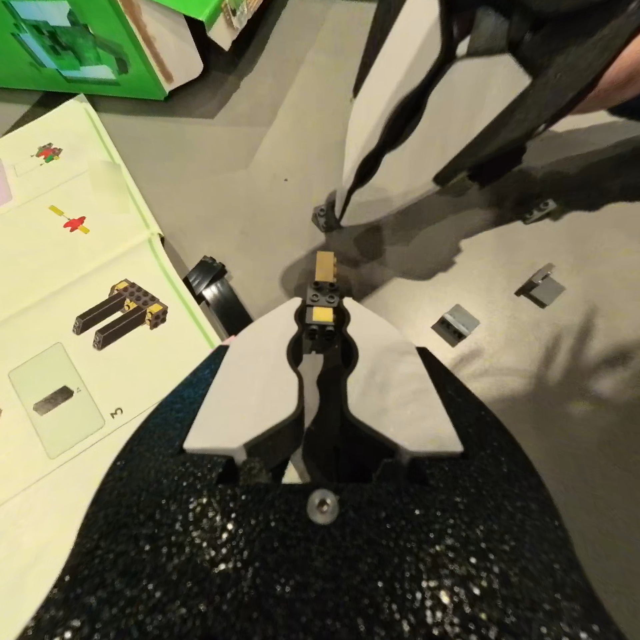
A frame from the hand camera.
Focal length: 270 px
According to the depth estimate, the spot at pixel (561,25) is 8.5 cm from the camera.
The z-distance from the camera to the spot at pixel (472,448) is 6.4 cm.
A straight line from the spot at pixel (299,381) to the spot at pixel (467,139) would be 11.4 cm long.
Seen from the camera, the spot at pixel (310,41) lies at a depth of 26.1 cm.
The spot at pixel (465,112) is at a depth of 10.5 cm.
